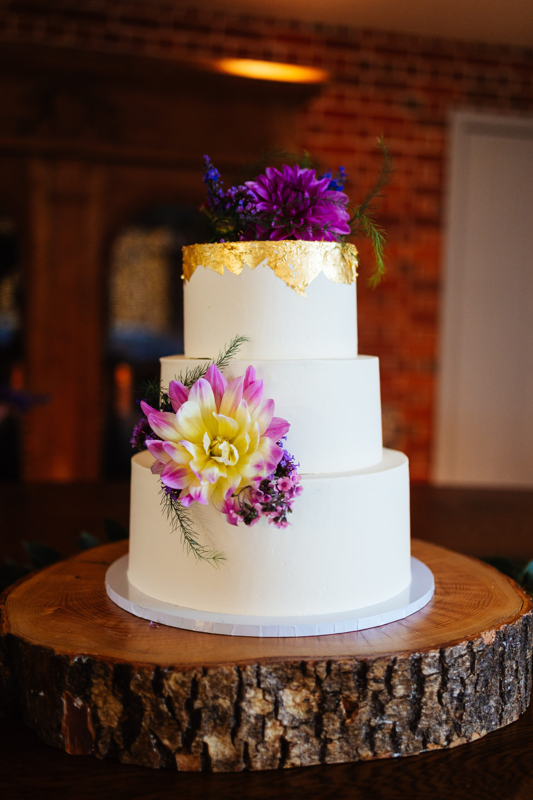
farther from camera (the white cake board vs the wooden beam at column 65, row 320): the wooden beam
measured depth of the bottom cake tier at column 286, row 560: 94.1 centimetres
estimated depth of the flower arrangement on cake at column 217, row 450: 90.4 centimetres
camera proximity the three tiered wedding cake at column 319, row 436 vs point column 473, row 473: the three tiered wedding cake at column 319, row 436
